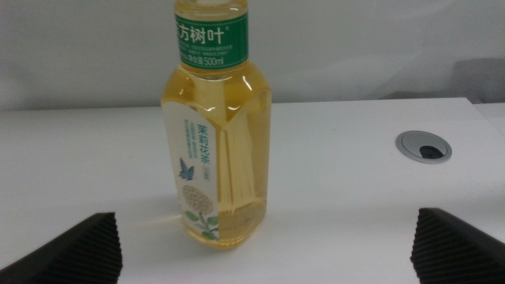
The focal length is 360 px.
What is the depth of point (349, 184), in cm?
33.3
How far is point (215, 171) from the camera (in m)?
0.221
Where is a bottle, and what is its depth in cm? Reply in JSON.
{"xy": [217, 142], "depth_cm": 20.7}
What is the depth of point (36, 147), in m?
0.390
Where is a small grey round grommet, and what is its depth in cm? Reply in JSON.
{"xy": [424, 147], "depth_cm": 37.4}
